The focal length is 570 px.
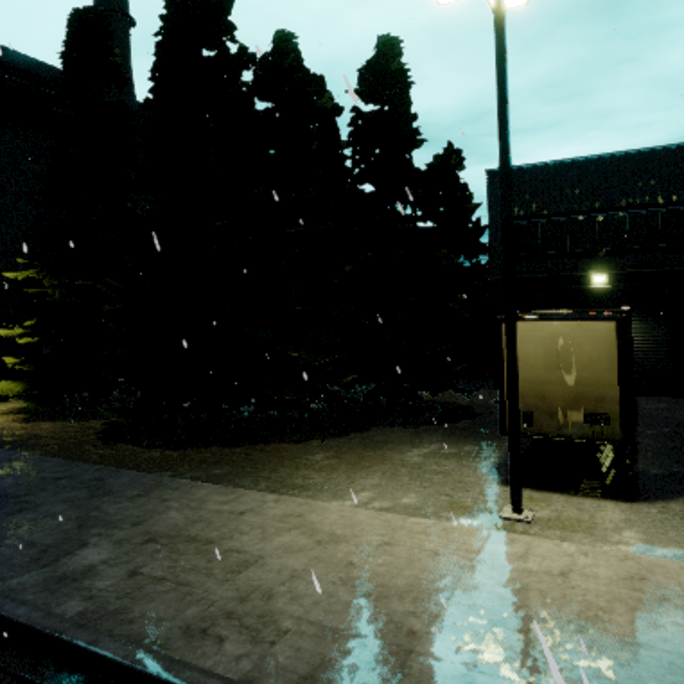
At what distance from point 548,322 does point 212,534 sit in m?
7.53

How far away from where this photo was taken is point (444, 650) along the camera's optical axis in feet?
21.0

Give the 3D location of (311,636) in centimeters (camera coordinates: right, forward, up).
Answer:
(-37, 664, -320)

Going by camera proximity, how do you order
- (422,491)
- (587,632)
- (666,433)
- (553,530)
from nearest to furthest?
(587,632) → (553,530) → (422,491) → (666,433)

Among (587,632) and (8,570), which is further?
(8,570)

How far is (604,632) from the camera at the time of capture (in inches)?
268

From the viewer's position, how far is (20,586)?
7723 millimetres

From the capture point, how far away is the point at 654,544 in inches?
378

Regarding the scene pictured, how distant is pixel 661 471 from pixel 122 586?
11630 millimetres

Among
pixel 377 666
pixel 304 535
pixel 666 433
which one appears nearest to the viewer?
pixel 377 666

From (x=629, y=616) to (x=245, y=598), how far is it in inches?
177

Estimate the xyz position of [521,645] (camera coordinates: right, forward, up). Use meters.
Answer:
(1.86, 6.53, -3.16)

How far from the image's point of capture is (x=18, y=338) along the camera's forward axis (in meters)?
22.5

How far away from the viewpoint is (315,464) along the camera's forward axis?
1439 cm

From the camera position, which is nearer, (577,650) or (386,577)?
(577,650)

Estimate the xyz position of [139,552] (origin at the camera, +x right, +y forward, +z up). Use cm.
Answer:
(-310, 882, -313)

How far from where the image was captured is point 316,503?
1101cm

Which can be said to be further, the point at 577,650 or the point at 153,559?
the point at 153,559

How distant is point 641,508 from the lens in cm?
1123

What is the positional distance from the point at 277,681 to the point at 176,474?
829cm

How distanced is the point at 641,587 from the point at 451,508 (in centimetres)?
381

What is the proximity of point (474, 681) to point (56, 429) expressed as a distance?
1672 centimetres

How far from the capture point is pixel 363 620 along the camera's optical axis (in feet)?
22.9
